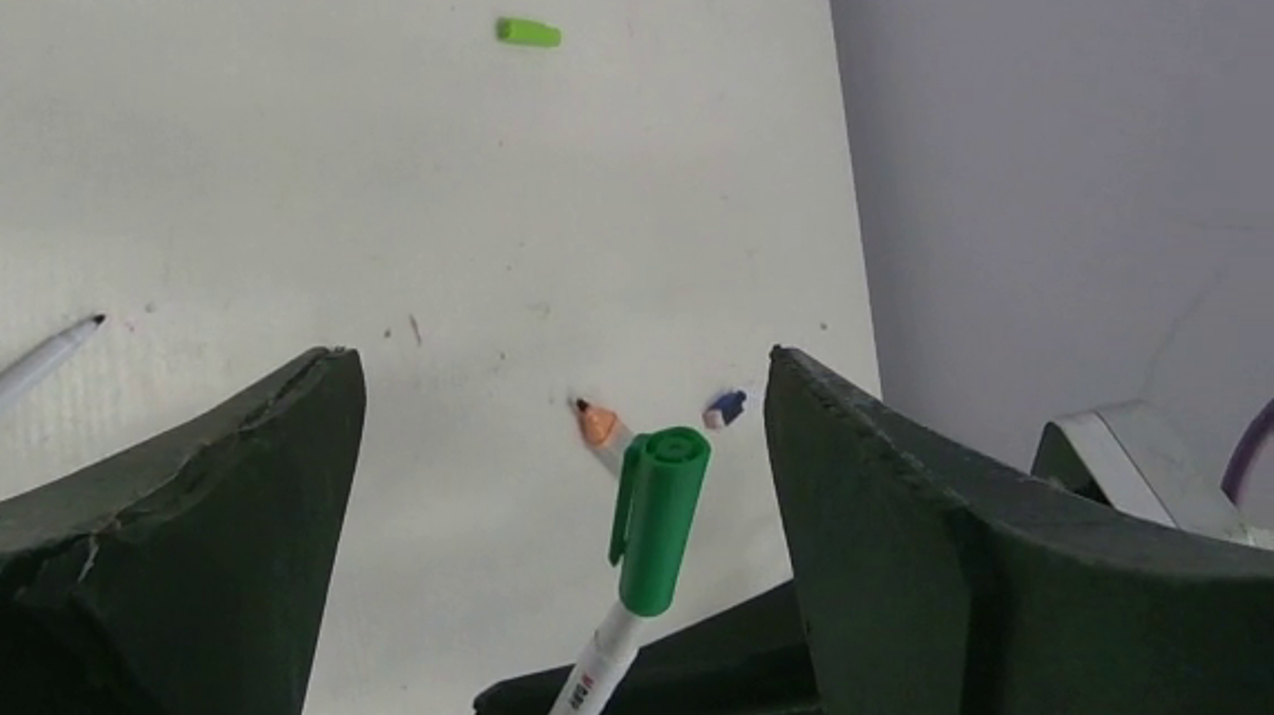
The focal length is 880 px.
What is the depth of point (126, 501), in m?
0.081
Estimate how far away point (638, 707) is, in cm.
22.0
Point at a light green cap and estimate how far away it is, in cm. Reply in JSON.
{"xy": [517, 30], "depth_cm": 49.1}
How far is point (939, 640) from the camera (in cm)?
7.9
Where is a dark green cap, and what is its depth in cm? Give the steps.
Location: (664, 463)
Edges: (615, 509), (689, 528)
Apparent size = √((689 − 615)² + (528 − 509)²) = 76 px
Real size ≈ 1.4 cm
Distance from the camera = focal length × real size ÷ apparent size = 880 × 1.4 ÷ 76 = 16.2 cm
